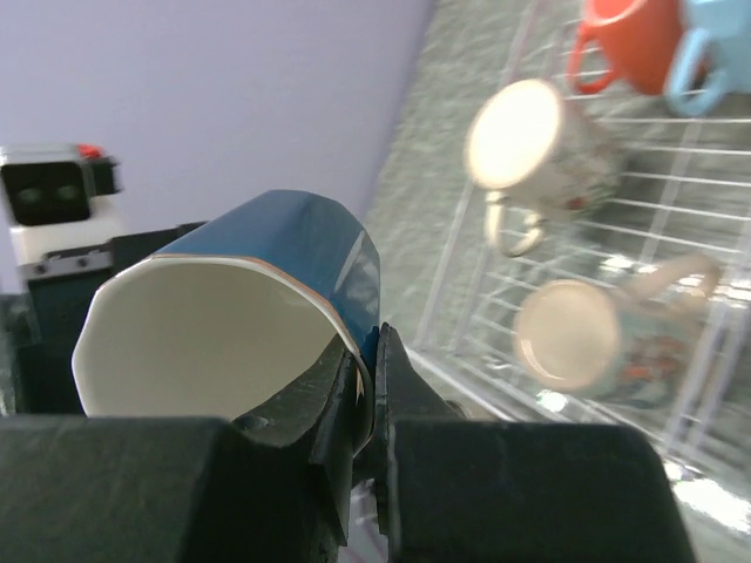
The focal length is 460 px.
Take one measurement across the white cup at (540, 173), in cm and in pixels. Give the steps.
Actual size ≈ 13.9 cm
Edge pixels: (493, 96), (568, 219)
Apparent size = √((568 - 493)² + (219 - 96)²) = 144 px
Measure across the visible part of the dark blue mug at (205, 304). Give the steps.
Actual size ≈ 7.9 cm
Edge pixels: (90, 304), (379, 304)
Apparent size = 379 - 90 = 289 px
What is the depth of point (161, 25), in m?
0.623
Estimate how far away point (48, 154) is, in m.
0.259
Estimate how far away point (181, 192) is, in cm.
69.1
